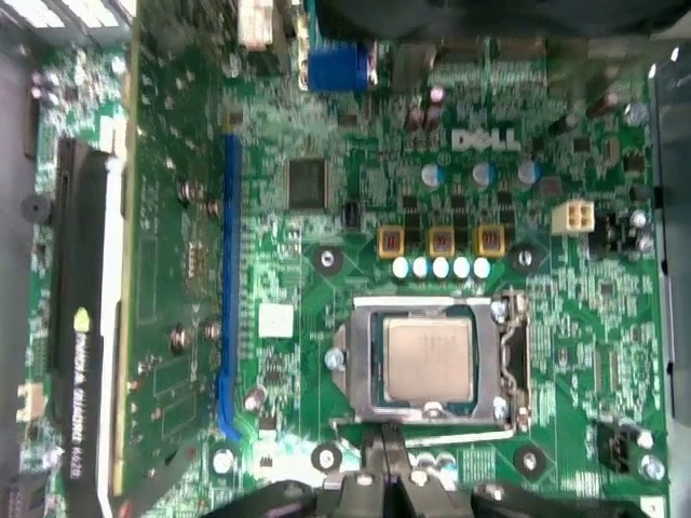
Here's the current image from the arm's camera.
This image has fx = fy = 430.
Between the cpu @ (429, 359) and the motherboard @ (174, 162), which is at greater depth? the cpu
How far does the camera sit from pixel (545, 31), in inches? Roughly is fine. 5 inches
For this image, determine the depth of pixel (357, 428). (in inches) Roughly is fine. 6 inches
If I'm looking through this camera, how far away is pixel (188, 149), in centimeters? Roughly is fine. 12 centimeters
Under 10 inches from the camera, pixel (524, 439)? yes
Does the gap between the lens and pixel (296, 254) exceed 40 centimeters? no
